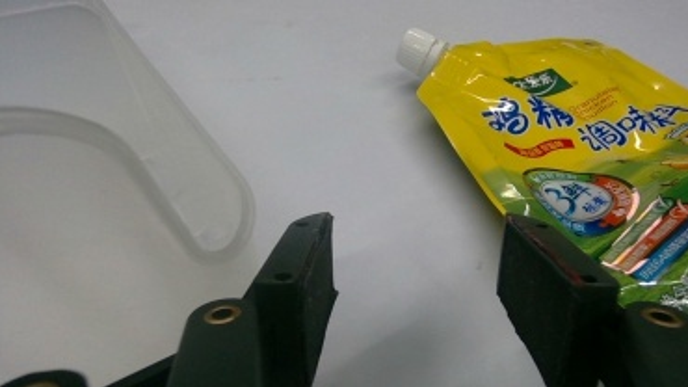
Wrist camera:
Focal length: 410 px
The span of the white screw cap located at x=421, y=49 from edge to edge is 0.8 inches.
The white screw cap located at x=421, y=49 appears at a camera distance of 7.9 inches.
